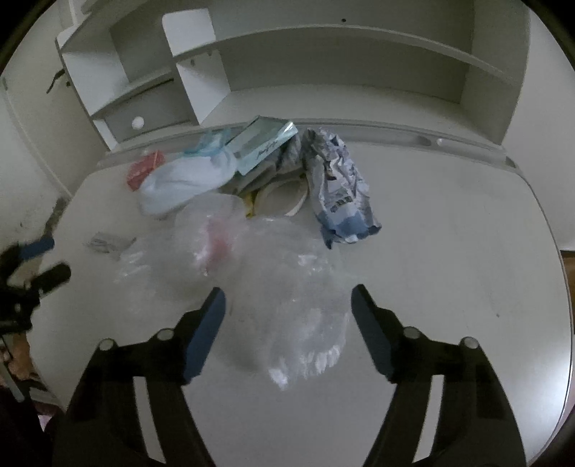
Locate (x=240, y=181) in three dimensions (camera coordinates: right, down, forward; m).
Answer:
(-0.038, -0.043, 0.168)

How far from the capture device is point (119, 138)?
13.22 inches

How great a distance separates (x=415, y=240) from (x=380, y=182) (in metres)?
0.064

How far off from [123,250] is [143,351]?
174 millimetres

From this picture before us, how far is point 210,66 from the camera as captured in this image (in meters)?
0.278

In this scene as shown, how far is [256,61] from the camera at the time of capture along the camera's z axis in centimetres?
30.9

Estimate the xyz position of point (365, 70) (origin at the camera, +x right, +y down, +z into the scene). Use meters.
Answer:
(0.136, -0.293, 0.294)

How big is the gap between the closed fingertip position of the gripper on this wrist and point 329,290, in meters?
0.028

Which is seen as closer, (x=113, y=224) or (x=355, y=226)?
(x=355, y=226)

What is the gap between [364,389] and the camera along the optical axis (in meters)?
0.105

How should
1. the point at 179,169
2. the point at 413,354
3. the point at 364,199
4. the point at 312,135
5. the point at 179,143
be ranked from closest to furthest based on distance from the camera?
the point at 413,354 < the point at 179,169 < the point at 364,199 < the point at 312,135 < the point at 179,143

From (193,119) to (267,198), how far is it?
0.729 feet

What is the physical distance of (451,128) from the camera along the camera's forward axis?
0.755 ft

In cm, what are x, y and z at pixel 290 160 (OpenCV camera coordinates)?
(0.2, -6.0, 16.9)

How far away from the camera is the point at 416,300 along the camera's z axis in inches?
5.08

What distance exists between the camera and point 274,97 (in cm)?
31.2

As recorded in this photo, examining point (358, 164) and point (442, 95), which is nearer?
point (358, 164)

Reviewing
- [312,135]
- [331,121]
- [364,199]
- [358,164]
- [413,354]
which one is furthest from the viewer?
[331,121]

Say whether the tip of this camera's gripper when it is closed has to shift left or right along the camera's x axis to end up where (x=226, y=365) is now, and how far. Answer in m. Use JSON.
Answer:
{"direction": "left", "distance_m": 0.041}

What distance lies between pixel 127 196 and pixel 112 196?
0.044 m

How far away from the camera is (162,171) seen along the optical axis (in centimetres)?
10.6

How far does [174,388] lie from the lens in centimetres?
4.8

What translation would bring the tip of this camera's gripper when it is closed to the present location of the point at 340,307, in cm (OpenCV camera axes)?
(3.2, 0.9, 0.5)

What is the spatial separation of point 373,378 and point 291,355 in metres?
0.054

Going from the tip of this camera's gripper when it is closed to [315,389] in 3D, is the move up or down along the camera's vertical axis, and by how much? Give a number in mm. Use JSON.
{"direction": "down", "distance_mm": 56}

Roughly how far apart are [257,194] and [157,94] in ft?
0.898

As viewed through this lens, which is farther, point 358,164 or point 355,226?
point 358,164
